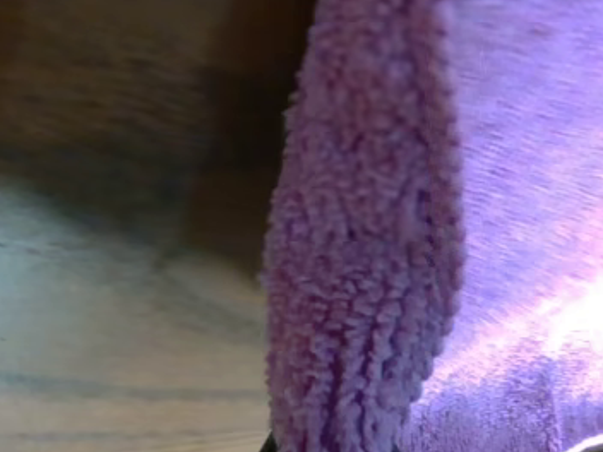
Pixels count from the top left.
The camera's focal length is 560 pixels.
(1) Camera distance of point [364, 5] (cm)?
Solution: approx. 7 cm
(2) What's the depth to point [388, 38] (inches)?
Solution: approx. 3 in
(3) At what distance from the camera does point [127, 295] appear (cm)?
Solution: approx. 9 cm
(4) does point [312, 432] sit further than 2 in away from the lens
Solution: yes
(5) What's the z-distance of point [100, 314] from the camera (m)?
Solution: approx. 0.09 m
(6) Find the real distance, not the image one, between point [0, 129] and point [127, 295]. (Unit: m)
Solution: approx. 0.03 m
